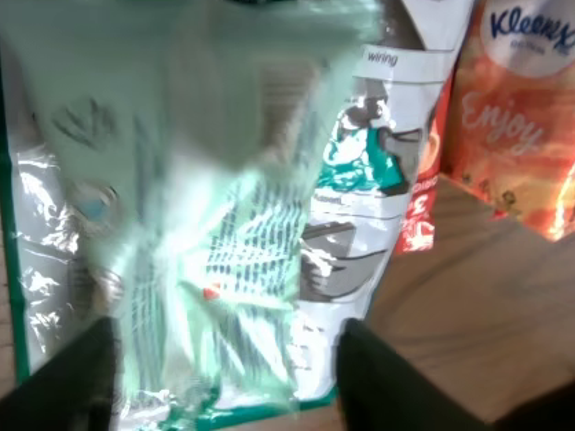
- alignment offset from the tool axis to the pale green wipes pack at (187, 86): Left 0.007 m, then up 0.049 m.
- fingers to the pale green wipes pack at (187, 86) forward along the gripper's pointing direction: 0.026 m.
